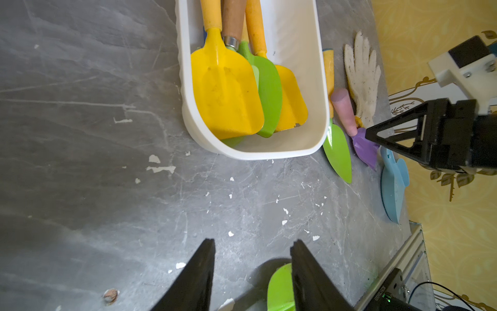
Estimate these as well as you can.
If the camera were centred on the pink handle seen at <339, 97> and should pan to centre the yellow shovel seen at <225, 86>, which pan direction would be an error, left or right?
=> right
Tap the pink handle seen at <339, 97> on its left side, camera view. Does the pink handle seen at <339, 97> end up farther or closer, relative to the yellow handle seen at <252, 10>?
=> farther
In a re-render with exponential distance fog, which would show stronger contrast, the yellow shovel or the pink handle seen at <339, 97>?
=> the yellow shovel
